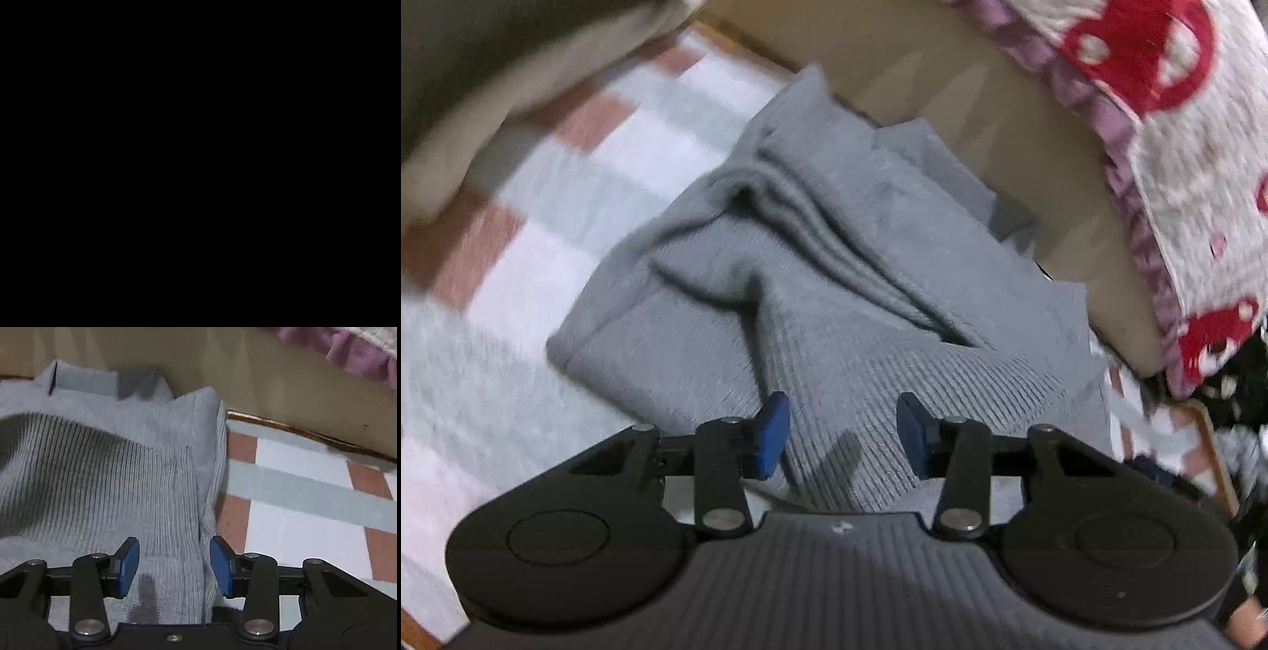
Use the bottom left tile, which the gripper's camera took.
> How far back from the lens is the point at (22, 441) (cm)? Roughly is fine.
22
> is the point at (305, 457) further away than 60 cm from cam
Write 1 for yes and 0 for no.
0
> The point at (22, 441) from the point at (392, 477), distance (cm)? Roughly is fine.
48
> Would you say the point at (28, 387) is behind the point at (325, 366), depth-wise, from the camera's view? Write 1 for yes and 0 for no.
1
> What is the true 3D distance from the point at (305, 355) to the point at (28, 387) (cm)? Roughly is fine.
46
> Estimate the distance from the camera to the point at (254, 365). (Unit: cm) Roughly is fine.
38
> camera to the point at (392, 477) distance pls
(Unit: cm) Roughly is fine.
36
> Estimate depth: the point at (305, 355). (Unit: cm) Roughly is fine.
35
